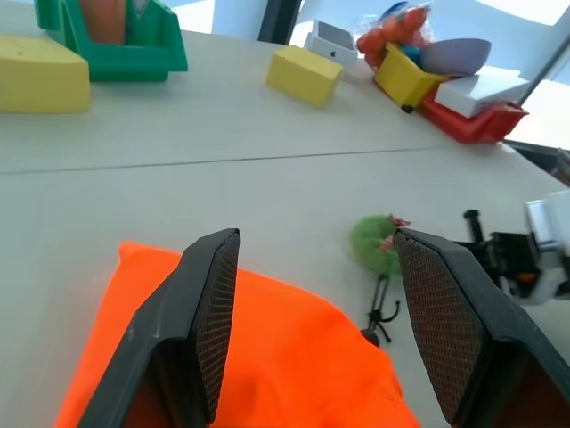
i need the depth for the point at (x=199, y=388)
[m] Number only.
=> 0.065
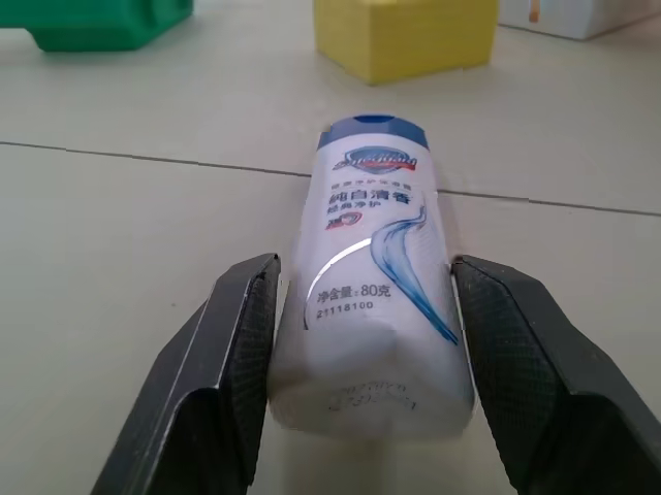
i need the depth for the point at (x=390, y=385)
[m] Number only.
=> 0.077
